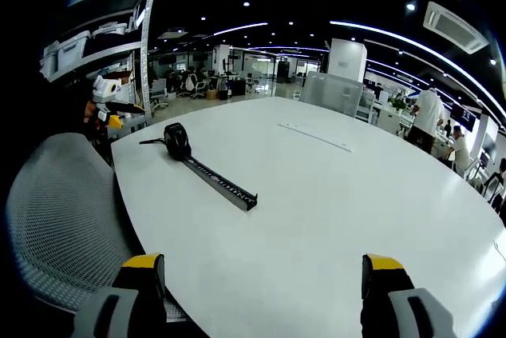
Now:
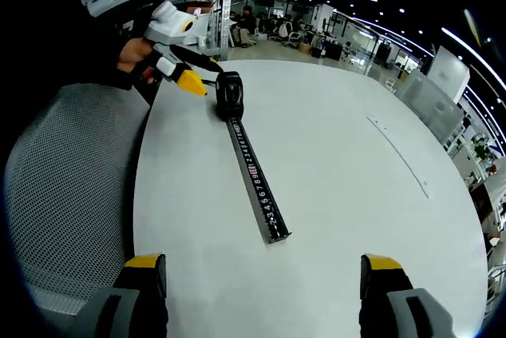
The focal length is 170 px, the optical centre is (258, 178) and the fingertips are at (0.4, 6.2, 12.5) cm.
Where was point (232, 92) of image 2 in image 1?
[181, 136]
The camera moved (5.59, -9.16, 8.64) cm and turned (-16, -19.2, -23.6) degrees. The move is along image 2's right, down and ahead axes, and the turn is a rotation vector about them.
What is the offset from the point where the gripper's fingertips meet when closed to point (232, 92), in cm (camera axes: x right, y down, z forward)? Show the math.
Match in image 1: (181, 136)
Lens distortion: too large to triangulate
Depth: about 27.1 cm
Right of the camera: about -4.5 cm
Down from the camera: about -15.2 cm
Offset = (right, down, depth) - fingertips = (-4.5, -15.2, 27.1) - (0.4, 6.2, 12.5) = (-4.9, -21.4, 14.6) cm
Would closing now pinch that exact spot? no
